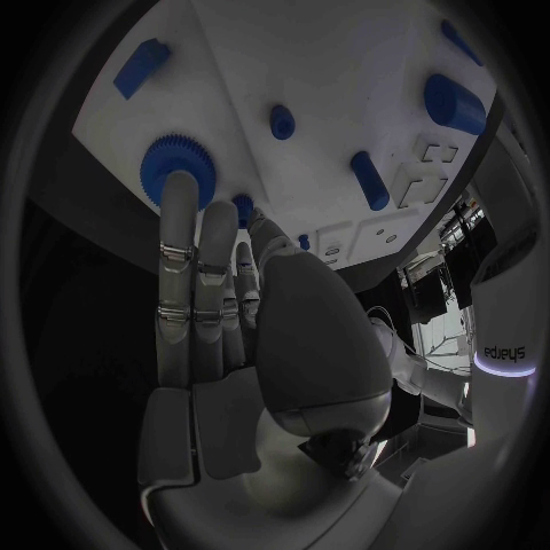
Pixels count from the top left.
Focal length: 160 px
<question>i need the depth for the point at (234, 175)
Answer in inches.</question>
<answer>4.6 inches</answer>
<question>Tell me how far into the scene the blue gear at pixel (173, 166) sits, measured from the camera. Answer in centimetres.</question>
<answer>8.3 centimetres</answer>
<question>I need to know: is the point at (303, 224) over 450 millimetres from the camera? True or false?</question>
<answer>false</answer>
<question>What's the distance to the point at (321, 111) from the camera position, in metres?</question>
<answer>0.070 metres</answer>
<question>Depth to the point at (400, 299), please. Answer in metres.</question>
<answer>1.273 metres</answer>
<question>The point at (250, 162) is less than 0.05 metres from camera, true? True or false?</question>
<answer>false</answer>
